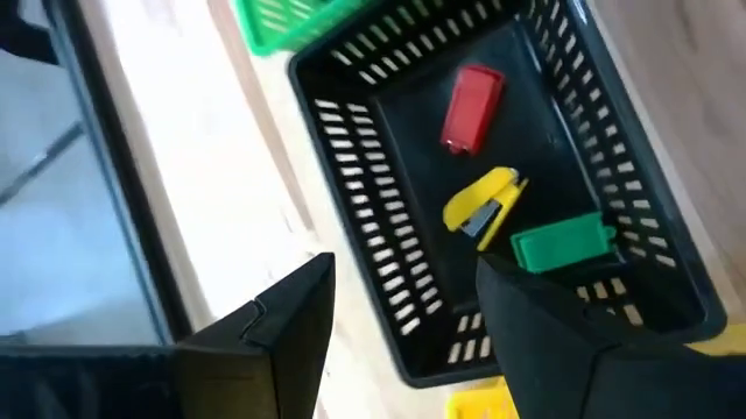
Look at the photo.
Can you estimate how wide the small yellow stapler at (480,205) actually is? Reply in plain English.
About 21mm across.

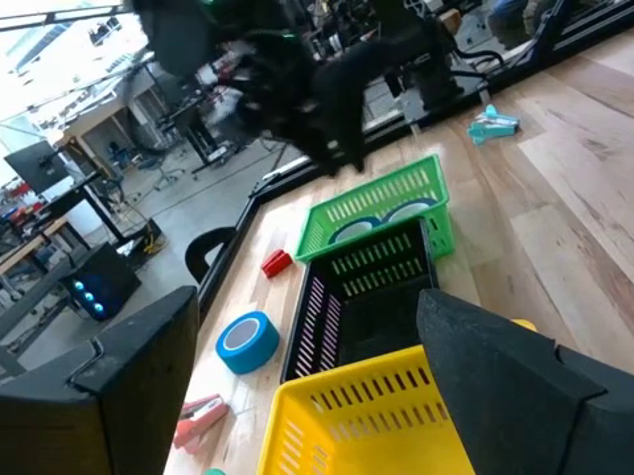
Can you estimate how wide the blue tape roll at (248,341) actually is? Reply in plain English.
About 58mm across.

